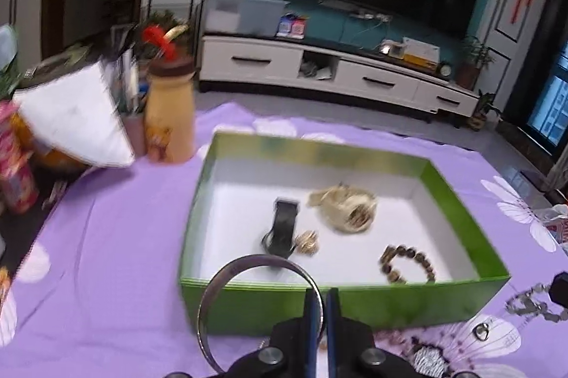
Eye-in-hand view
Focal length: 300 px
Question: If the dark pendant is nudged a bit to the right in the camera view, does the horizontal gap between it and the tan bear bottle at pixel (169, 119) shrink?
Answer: No.

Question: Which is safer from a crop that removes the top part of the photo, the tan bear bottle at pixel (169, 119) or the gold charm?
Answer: The gold charm.

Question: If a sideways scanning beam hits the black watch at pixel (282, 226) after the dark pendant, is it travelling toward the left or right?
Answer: Left.

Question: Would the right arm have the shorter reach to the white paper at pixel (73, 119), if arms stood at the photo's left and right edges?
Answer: No.

